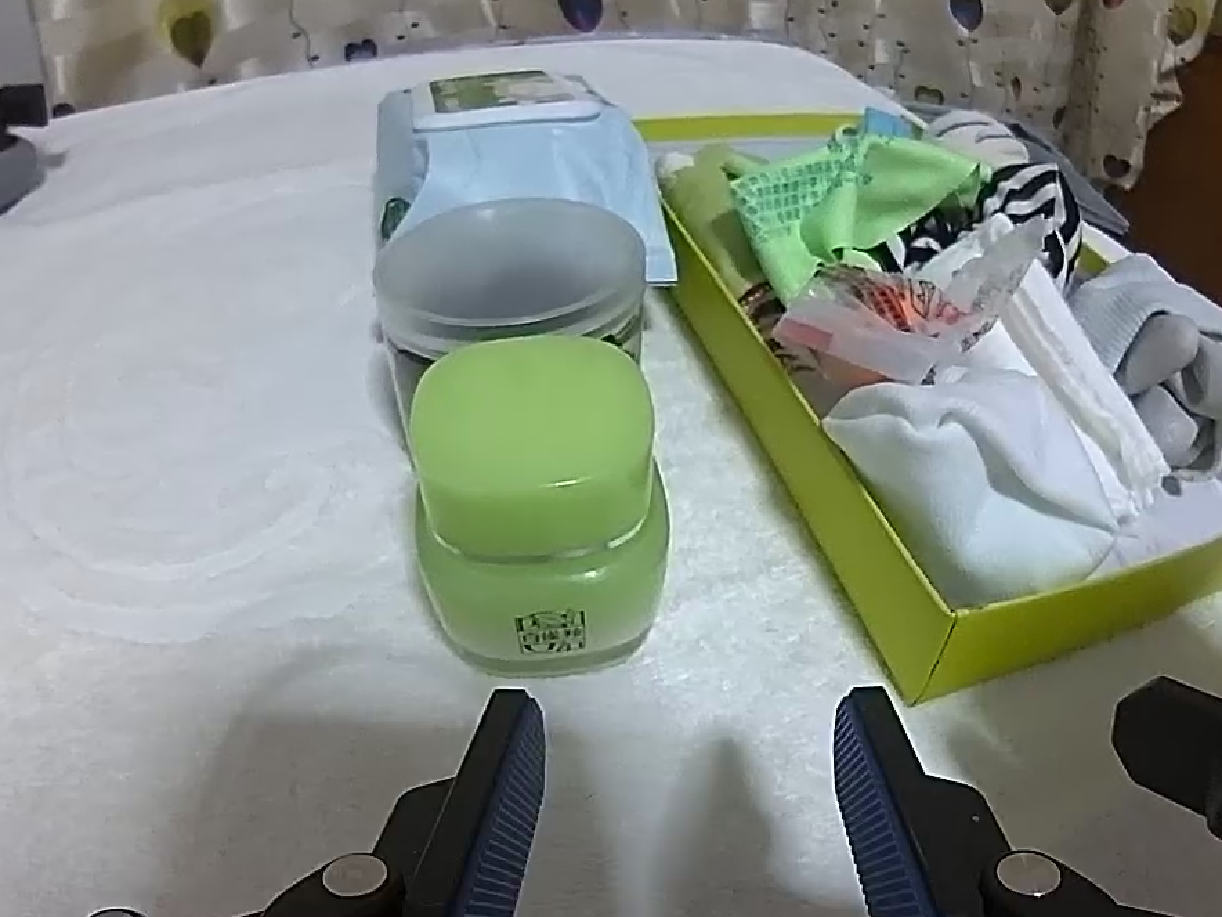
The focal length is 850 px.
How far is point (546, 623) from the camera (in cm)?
16.7
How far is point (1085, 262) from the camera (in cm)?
29.2
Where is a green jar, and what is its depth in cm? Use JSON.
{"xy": [543, 520], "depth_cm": 15.1}
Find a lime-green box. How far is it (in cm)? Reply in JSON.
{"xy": [935, 646], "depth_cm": 16.7}
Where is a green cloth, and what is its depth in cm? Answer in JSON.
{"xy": [812, 209], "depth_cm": 25.1}
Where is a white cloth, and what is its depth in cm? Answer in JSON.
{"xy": [973, 465], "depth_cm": 16.7}
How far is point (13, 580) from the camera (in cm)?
18.8
